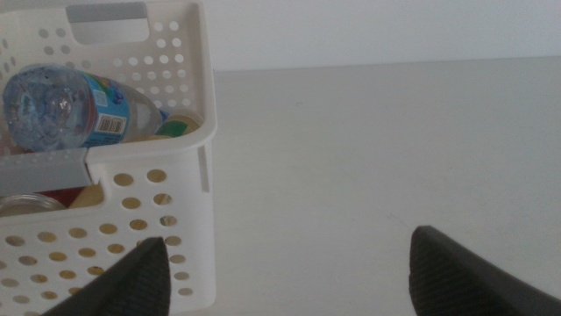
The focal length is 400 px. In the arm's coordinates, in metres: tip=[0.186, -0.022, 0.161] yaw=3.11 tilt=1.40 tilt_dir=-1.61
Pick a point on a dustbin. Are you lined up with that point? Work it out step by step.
Dustbin: pixel (166, 202)
Where the gripper would land if lowered straight down: below the image
Gap right in the image ≈ -0.061 m
Gap up in the image ≈ 0.074 m
Image right, in the arm's axes = (cos(yaw), sin(yaw)) = (cos(3.11), sin(3.11)) = (-1.000, 0.032)
Image up, in the arm's axes = (-sin(yaw), cos(yaw)) = (-0.032, -1.000)
Move = gap right · image right + gap up · image up = -0.061 · (-1.000, 0.032) + 0.074 · (-0.032, -1.000) = (0.059, -0.076) m
Goal = tip + move = (0.186, -0.022) + (0.059, -0.076) = (0.245, -0.098) m
Distance to move = √(0.059² + (-0.076)²) = 0.096 m
Lined up (within 0.02 m)? 0.096 ≥ 0.02, so no
